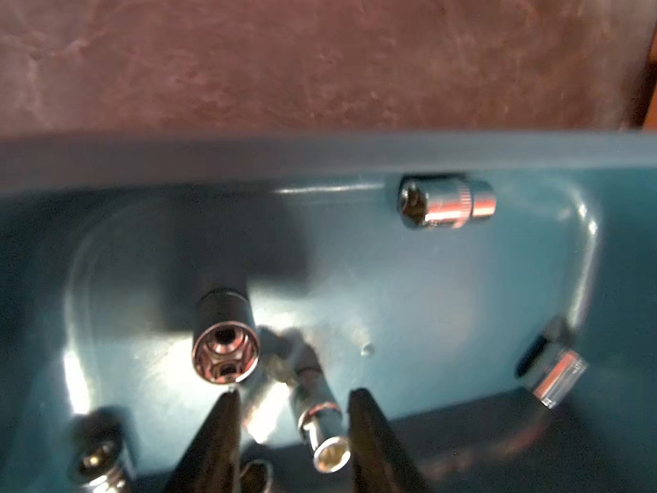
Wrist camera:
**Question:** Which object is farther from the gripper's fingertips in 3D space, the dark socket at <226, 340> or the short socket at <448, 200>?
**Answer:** the short socket

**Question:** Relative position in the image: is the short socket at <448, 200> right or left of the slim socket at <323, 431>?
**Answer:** right

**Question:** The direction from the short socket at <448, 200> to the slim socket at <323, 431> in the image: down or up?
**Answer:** down

